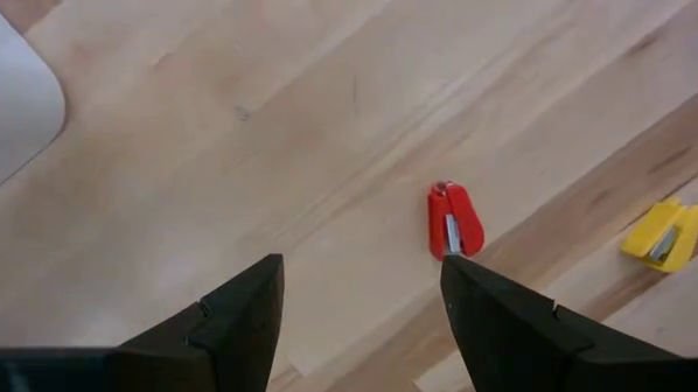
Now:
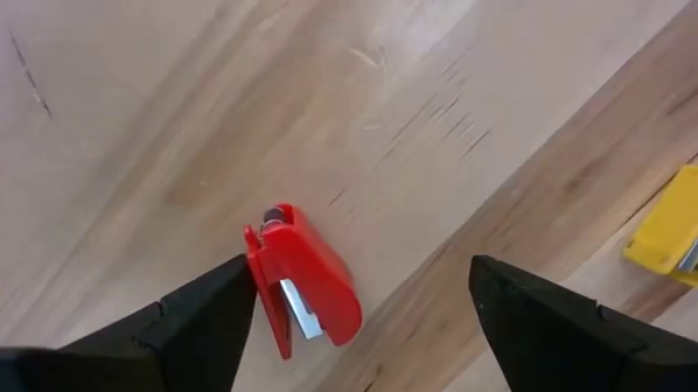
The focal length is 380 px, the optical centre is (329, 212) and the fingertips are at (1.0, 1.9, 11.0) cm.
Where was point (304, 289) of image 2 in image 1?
[459, 225]
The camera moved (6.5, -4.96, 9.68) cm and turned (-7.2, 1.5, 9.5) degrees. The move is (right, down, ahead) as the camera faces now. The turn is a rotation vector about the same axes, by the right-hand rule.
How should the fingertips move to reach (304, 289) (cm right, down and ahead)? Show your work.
In image 1: (459, 225)
Lens distortion: small
Without the rotation = (459, 225) rotated by (7.2, -1.5, -9.5) degrees = (445, 157)
Shift in x = 445 − 304 = 141 px
Pixels from centre = 445 − 329 = 116 px
Depth = (focal length × move right − pixels from centre × move ahead) / shift = (380 × 6.5 − 116 × 9.68) / 141 = (2470 − 1122.88) / 141 = 1347.12 / 141 = 9.6 cm
Right of the camera = (x − centre x) × depth / focal length = (304 − 329) × 9.6 / 380 = -0.6 cm
Down from the camera = (y − centre y) × depth / focal length = (289 − 212) × 9.6 / 380 = 1.9 cm
Offset = (right, down, depth) − fingertips = (-0.6, 1.9, 9.6) − (1.0, 1.9, 11.0) = (-1.6, 0.0, -1.4) cm
Between the fingers? yes
